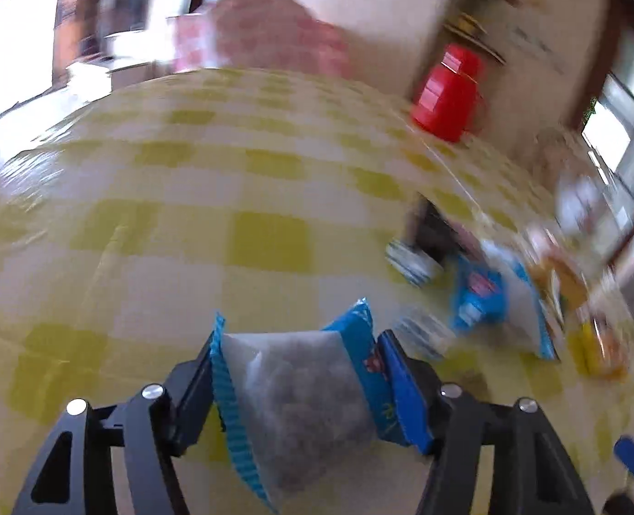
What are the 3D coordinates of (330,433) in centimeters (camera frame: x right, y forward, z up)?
(0.6, 8.9, -6.4)

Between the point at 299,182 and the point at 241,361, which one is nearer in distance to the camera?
the point at 241,361

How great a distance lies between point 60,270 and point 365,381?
187mm

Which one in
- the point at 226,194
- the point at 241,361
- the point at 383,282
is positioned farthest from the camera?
the point at 226,194

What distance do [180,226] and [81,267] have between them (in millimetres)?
75

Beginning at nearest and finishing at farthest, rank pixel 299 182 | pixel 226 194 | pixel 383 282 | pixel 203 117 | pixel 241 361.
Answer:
pixel 241 361 < pixel 383 282 < pixel 226 194 < pixel 299 182 < pixel 203 117

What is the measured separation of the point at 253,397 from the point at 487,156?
82.1 centimetres

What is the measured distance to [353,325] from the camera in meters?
0.12

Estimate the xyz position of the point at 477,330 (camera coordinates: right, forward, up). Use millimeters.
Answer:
(123, 186, -54)

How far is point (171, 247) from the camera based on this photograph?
163mm

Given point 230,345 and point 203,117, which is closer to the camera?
point 230,345

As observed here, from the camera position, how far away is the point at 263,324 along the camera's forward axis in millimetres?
146

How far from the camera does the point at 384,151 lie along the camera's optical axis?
0.38 metres

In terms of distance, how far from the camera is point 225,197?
211 mm

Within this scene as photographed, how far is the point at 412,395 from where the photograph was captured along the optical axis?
0.256 feet

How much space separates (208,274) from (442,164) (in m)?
0.42

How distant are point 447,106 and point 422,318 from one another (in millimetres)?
577

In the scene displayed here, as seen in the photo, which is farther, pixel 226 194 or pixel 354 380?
pixel 226 194

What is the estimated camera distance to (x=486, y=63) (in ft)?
3.18

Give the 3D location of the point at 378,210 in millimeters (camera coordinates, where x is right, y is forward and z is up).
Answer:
(58, 257, 44)

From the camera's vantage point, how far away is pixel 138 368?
0.11 meters

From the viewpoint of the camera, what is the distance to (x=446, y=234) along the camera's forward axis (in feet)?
0.65

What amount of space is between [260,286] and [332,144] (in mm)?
246
